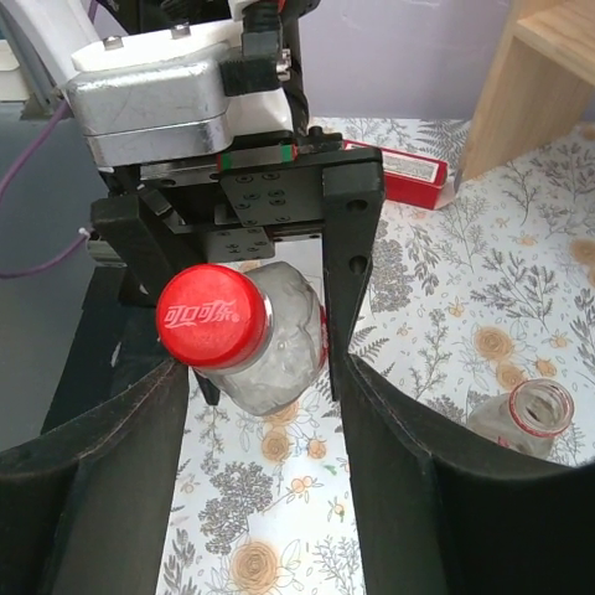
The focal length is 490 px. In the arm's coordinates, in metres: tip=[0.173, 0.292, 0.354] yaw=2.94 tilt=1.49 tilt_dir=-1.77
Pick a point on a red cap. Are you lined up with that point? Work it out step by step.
Red cap: pixel (211, 306)
Where the gripper would land if it went straight down: (263, 365)
Error right in the image: about -0.012 m
Error up in the image: about 0.003 m
Image right, in the arm's axes = (cos(yaw), sin(yaw)) = (cos(2.94), sin(2.94)) = (-0.980, 0.200)
Image up, in the arm's axes = (-sin(yaw), cos(yaw)) = (-0.200, -0.980)
Move = error right * image right + error up * image up = -0.012 * (-0.980, 0.200) + 0.003 * (-0.200, -0.980) = (0.011, -0.005) m
Target = tip + move = (0.173, 0.292) + (0.011, -0.005) = (0.184, 0.287) m
Length of the move = sqrt(0.011^2 + (-0.005)^2) = 0.012 m
Lined up (within 0.02 m)? 0.012 < 0.02, so yes
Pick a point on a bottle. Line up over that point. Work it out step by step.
Bottle: pixel (522, 420)
Where the gripper would land if it went straight down: (263, 365)
Error right in the image: about 0.167 m
Error up in the image: about 0.057 m (measured parallel to the ground, though from here the point appears below the landing spot)
Image right, in the arm's axes = (cos(yaw), sin(yaw)) = (cos(2.94), sin(2.94)) = (-0.980, 0.200)
Image up, in the arm's axes = (-sin(yaw), cos(yaw)) = (-0.200, -0.980)
Move = error right * image right + error up * image up = 0.167 * (-0.980, 0.200) + 0.057 * (-0.200, -0.980) = (-0.175, -0.022) m
Target = tip + move = (0.173, 0.292) + (-0.175, -0.022) = (-0.002, 0.270) m
Length of the move = sqrt((-0.175)^2 + (-0.022)^2) = 0.176 m
Lined up already (within 0.02 m)? 0.176 >= 0.02, so no
